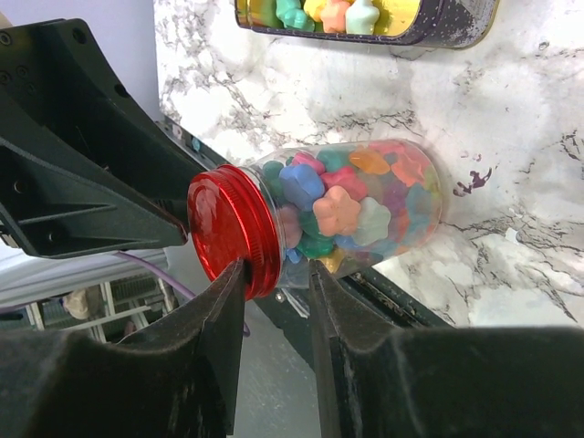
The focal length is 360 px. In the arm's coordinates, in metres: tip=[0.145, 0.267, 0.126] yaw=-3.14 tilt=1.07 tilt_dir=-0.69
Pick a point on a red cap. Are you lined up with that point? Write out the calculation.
Red cap: at (230, 216)
Where the gripper would land if lowered vertically: (304, 261)
Offset right in the image ≈ -0.014 m
Offset up in the image ≈ 0.021 m
Image right, in the arm's axes = (cos(yaw), sin(yaw)) = (cos(-3.14), sin(-3.14)) = (-1.000, -0.002)
Image up, in the arm's axes = (-sin(yaw), cos(yaw)) = (0.002, -1.000)
Move = offset right · image right + offset up · image up = -0.014 · (-1.000, -0.002) + 0.021 · (0.002, -1.000) = (0.014, -0.021) m
New position = tip + move = (0.145, 0.267) + (0.014, -0.021) = (0.159, 0.246) m
Distance to move = √(0.014² + (-0.021)²) = 0.025 m
Lined up (within 0.02 m)? 0.025 ≥ 0.02, so no
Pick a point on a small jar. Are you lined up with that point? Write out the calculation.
Small jar: at (349, 205)
Where the gripper would land if lowered vertically: (304, 261)
Offset right in the image ≈ -0.001 m
Offset up in the image ≈ 0.021 m
Image right, in the arm's axes = (cos(yaw), sin(yaw)) = (cos(-3.14), sin(-3.14)) = (-1.000, -0.002)
Image up, in the arm's axes = (-sin(yaw), cos(yaw)) = (0.002, -1.000)
Move = offset right · image right + offset up · image up = -0.001 · (-1.000, -0.002) + 0.021 · (0.002, -1.000) = (0.001, -0.021) m
New position = tip + move = (0.145, 0.267) + (0.001, -0.021) = (0.146, 0.246) m
Distance to move = √(0.001² + (-0.021)²) = 0.021 m
Lined up (within 0.02 m)? 0.021 ≥ 0.02, so no
